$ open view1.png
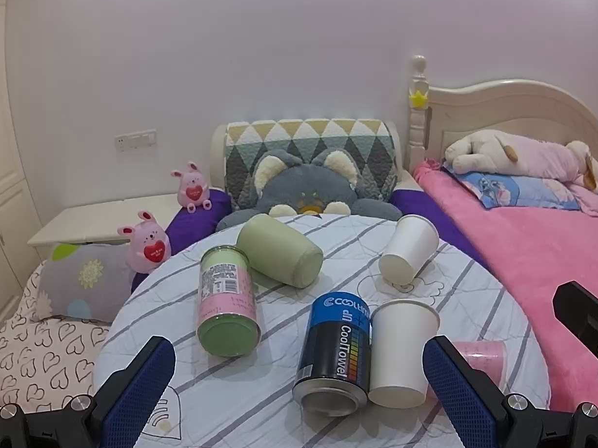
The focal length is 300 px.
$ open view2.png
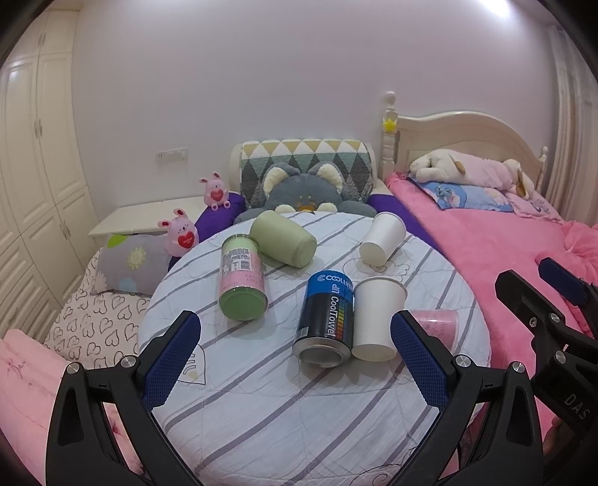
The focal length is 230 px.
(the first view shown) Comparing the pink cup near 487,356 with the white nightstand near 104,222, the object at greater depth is the white nightstand.
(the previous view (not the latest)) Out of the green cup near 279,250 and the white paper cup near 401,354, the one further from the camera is the green cup.
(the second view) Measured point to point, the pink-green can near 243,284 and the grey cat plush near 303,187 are 78 cm apart.
